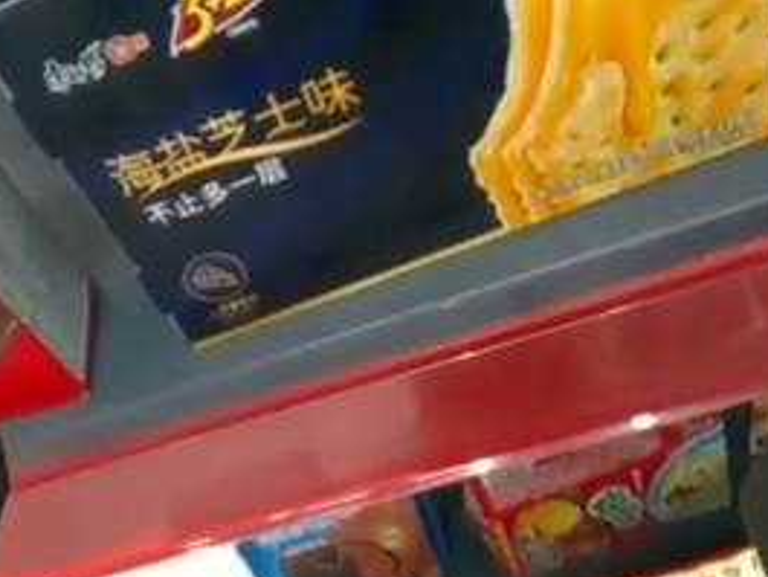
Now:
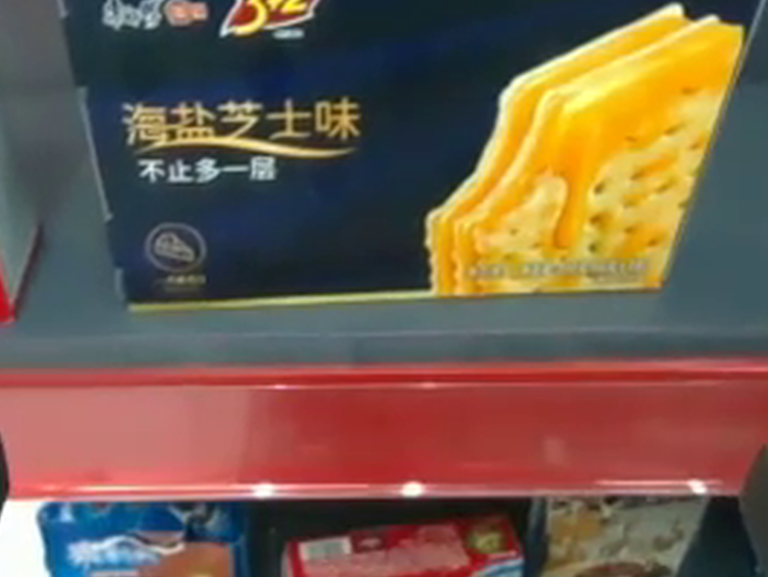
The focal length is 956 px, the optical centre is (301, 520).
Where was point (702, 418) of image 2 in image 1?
out of view
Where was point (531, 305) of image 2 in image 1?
[624, 205]
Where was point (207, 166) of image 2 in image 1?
[212, 190]
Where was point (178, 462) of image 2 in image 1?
[287, 488]
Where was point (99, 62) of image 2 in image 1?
[63, 130]
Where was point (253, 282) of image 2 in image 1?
[306, 284]
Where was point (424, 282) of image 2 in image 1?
[492, 222]
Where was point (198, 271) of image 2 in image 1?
[247, 291]
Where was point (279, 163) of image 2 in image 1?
[286, 160]
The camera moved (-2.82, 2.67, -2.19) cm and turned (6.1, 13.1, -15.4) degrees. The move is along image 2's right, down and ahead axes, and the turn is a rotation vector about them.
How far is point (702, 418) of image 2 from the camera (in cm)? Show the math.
Same point in image 1: out of view, so can't triangulate
Depth ~ 26.9 cm
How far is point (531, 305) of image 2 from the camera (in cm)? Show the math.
Same point in image 1: (624, 205)
Lens distortion: small
With the camera's turn undone = (624, 205) rotated by (-6.1, -13.1, 15.4) degrees = (444, 388)
Parallax in x = 444 - 531 = -87 px
Pixels from centre = 444 - 301 = 143 px
Depth = (focal length * move right - pixels from centre * move ahead) / parallax = (956 * (-2.82) - 143 * (-2.19)) / (-87) = (-2695.92 - (-313.17)) / (-87) = -2382.75 / (-87) = 27.4 cm
